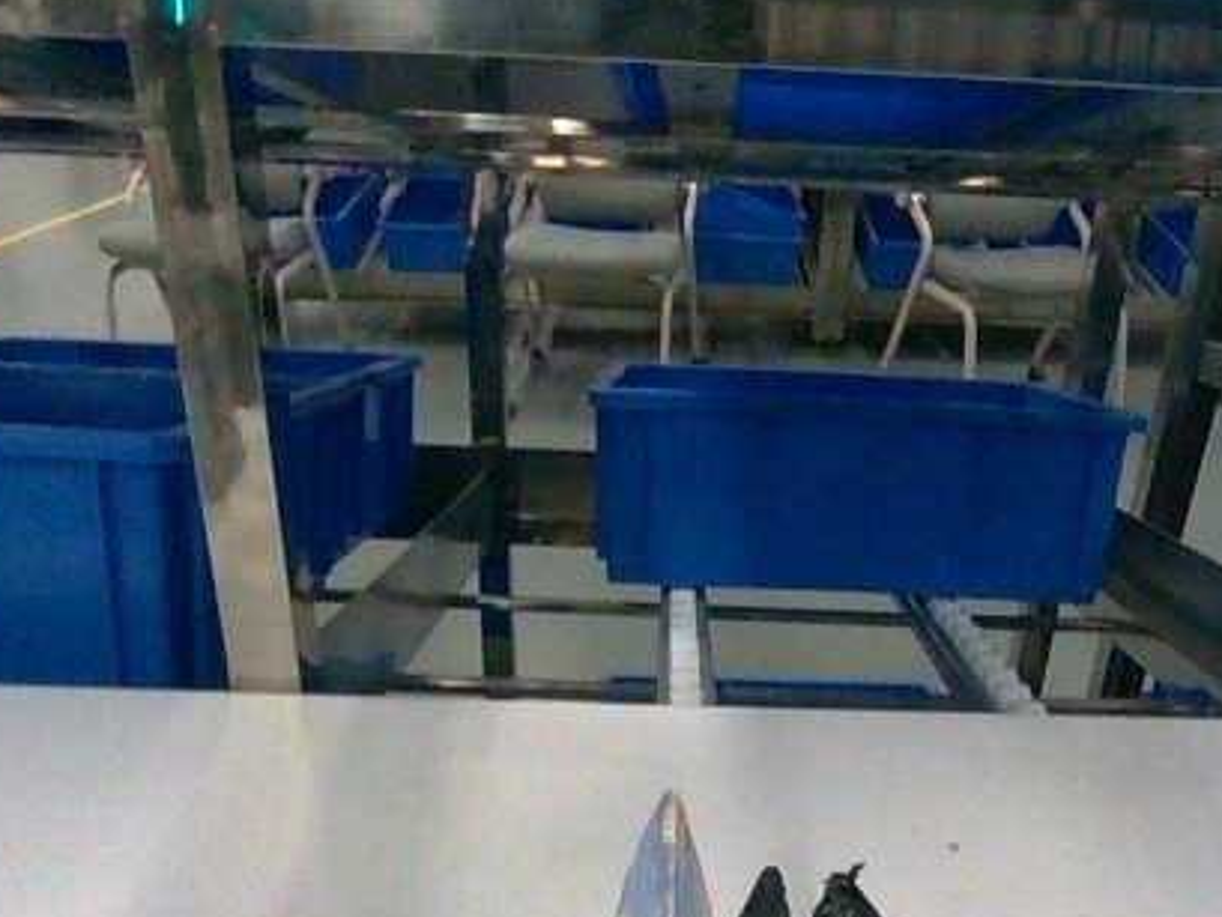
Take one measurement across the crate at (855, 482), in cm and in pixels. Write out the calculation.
Actual span ≈ 44.8 cm
Edges: (598, 472), (1112, 493)
Span in pixels = √((1112 − 598)² + (493 − 472)²) = 514 px
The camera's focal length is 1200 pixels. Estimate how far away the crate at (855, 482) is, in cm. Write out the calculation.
Distance = focal length × actual span / span in pixels = 1200 × 44.8 / 514 = 104.6 cm
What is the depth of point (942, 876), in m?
0.53
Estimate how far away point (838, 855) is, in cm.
54.0
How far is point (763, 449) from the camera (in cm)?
102.4
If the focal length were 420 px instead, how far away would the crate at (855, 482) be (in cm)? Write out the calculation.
Distance = focal length × actual span / span in pixels = 420 × 44.8 / 514 = 36.6 cm
